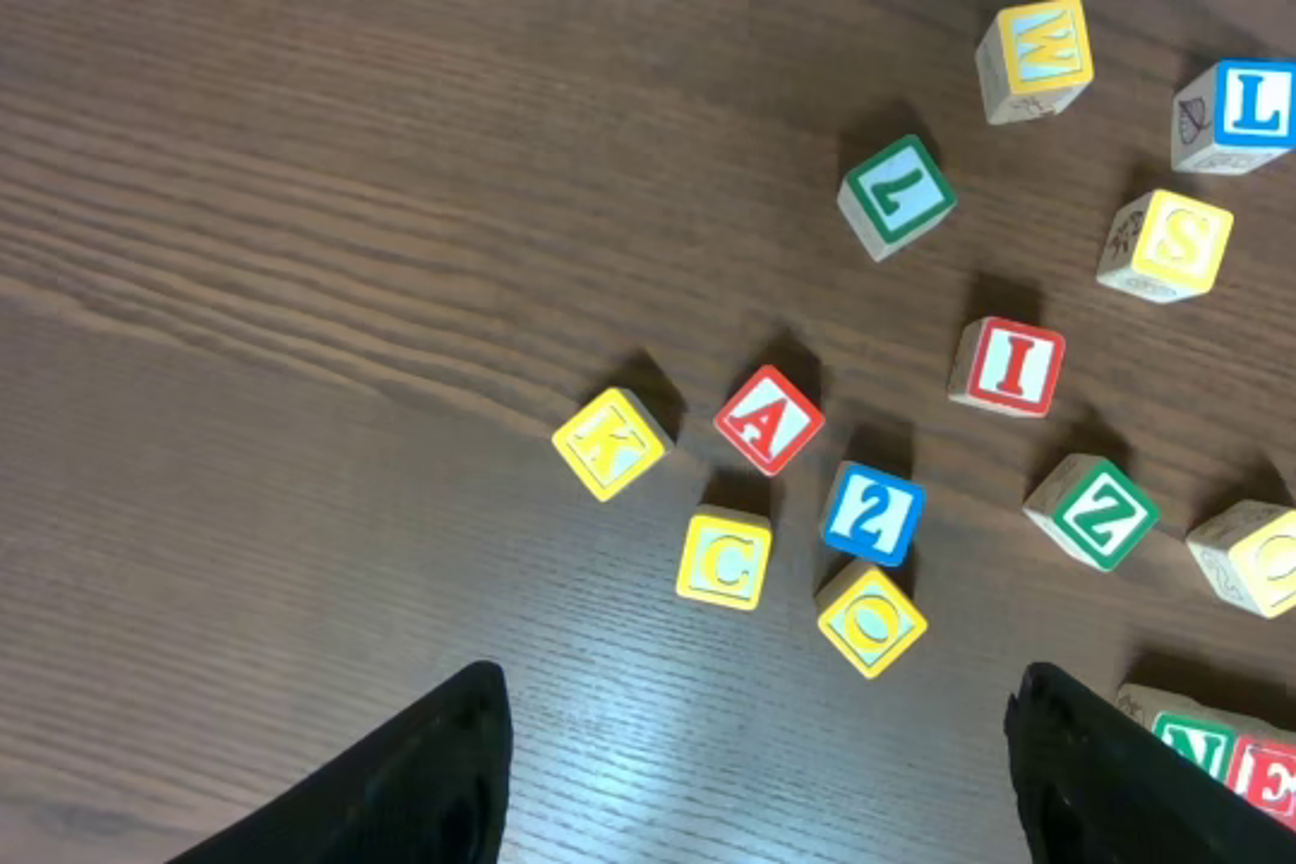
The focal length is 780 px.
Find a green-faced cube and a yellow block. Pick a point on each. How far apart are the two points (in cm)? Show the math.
Green-faced cube: pixel (896, 190), depth ≈ 27.3 cm
Yellow block: pixel (726, 560), depth ≈ 27.7 cm
Difference across the image ≈ 14.3 cm
Depth difference = 27.7 - 27.3 = 0.4 cm
Straight-line distance = √(difference across the image² + depth difference²) = √(14.3² + 0.4²) = 14.3 cm
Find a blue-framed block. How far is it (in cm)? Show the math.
Location: (862, 543)
Opposite edges: (829, 500), (915, 529)
Apparent size = √((915 - 829)² + (529 - 500)²) = 91 px
Real size ≈ 3.2 cm
Distance = focal length × real size / apparent size = 780 × 3.2 / 91 = 27.4 cm
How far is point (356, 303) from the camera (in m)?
0.306
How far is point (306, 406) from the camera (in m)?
0.308
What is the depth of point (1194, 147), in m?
0.286
